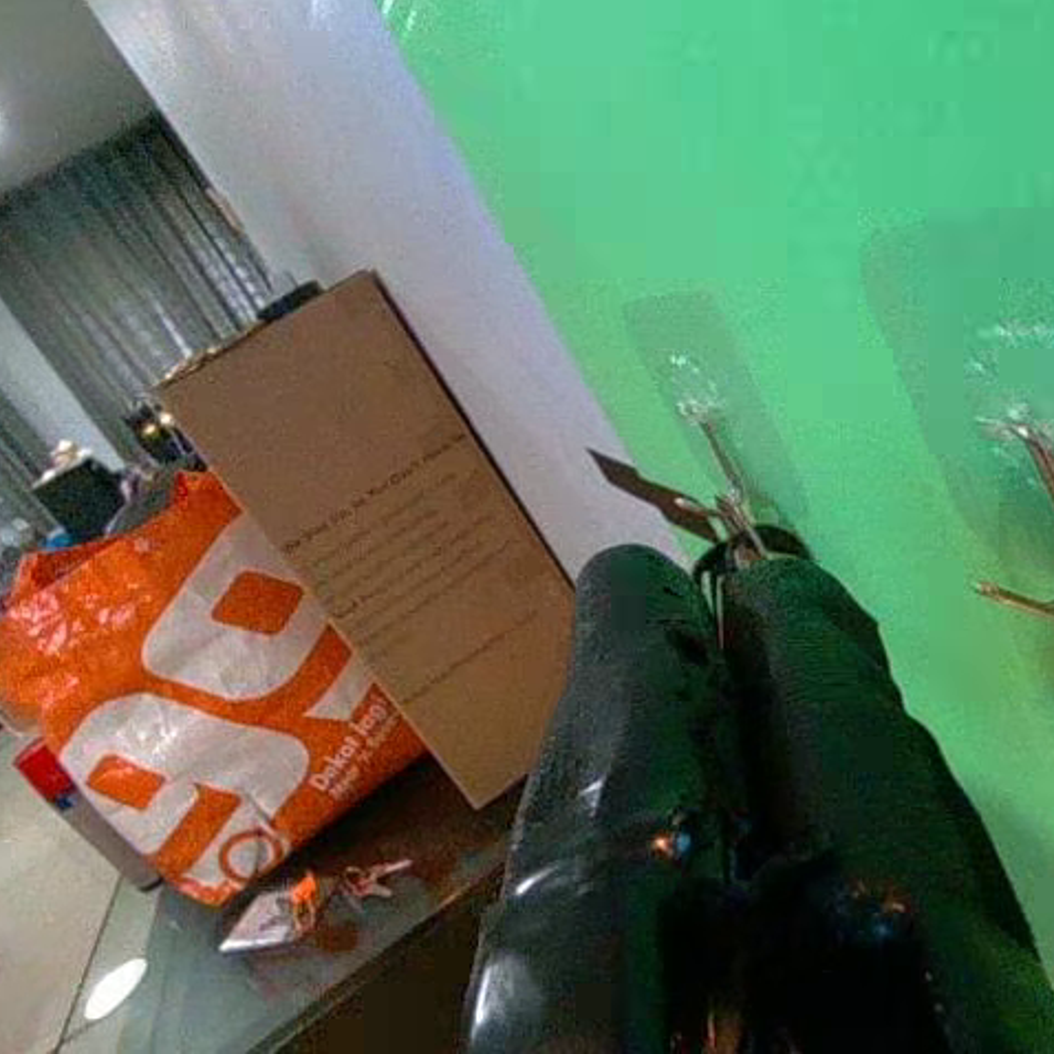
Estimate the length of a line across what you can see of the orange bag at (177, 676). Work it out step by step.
Actual size ≈ 32.1 cm
Opposite edges: (77, 546), (303, 840)
Size in the image = √((303 - 77)² + (840 - 546)²) = 371 px
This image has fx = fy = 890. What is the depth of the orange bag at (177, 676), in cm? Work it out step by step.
Distance from the camera = focal length · actual size / size in the image = 890 · 32.1 / 371 = 77.0 cm
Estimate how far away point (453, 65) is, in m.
0.226
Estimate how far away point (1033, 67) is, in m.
0.082
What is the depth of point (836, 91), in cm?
10.6
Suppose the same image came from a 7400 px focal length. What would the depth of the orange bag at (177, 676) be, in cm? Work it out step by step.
Distance from the camera = focal length · actual size / size in the image = 7400 · 32.1 / 371 = 640.3 cm
